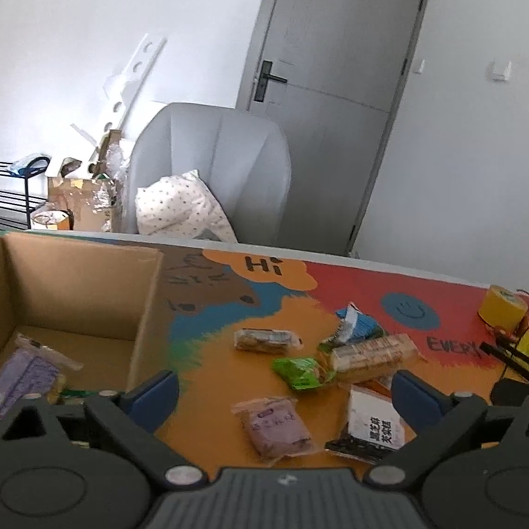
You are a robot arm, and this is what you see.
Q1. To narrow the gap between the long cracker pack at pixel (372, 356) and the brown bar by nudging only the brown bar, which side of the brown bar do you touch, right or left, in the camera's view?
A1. Left.

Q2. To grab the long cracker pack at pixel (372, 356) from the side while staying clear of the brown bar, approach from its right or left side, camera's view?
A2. Right.

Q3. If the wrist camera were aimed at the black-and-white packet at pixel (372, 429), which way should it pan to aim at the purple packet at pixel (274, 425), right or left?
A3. Left.

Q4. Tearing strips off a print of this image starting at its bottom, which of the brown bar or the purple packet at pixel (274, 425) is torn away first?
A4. The purple packet.

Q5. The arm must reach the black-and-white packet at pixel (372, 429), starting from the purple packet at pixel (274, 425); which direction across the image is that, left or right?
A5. Right.

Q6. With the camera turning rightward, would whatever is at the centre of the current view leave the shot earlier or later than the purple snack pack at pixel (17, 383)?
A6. Later.

